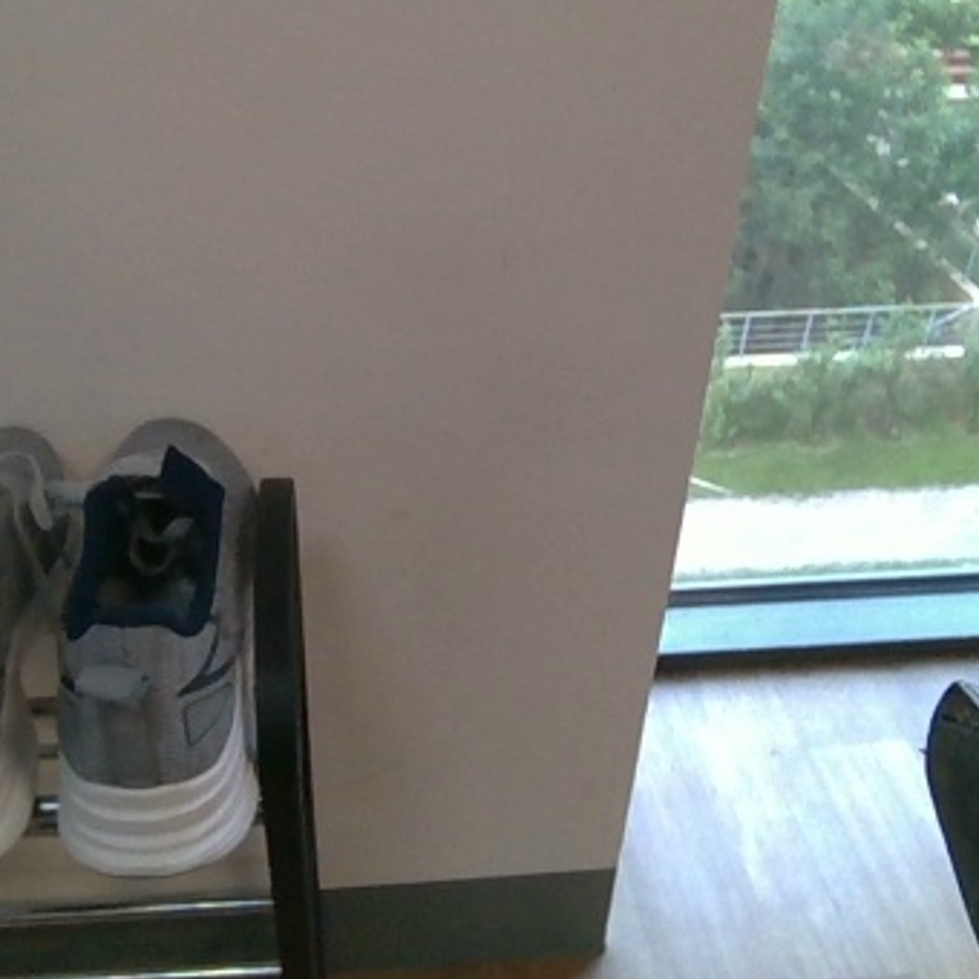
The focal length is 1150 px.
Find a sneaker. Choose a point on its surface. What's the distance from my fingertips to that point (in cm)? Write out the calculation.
Where the fingertips would meet: at (450, 711), depth ≈ 10.0 cm
Sneaker: at (159, 787), depth ≈ 48.4 cm
Ahead = object depth − fingertip depth = 48.4 − 10.0 = 38.4 cm
Right of the fingertips ≈ -9.3 cm
Down from the fingertips ≈ 11.9 cm
Distance = √(ahead² + right² + down²) = √(38.4² + (-9.3)² + 11.9²) = 41.3 cm
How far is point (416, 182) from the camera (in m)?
0.576
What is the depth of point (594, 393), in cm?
64.8
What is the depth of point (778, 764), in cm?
115.0
